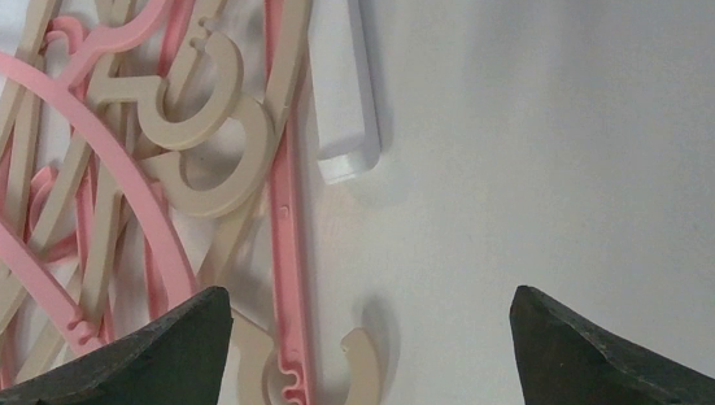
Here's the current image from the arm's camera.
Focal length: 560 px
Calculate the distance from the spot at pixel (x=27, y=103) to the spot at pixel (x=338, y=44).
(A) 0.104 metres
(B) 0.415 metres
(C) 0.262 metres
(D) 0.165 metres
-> C
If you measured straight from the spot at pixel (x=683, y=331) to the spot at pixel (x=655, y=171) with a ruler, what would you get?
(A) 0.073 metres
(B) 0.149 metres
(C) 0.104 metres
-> A
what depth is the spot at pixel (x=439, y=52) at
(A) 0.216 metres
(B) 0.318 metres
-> B
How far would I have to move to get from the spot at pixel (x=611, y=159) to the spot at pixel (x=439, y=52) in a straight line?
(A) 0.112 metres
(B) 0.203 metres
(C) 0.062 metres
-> A
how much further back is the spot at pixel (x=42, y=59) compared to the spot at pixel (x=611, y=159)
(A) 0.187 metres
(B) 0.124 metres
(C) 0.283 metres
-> A
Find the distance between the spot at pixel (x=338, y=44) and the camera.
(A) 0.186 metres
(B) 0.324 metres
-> B
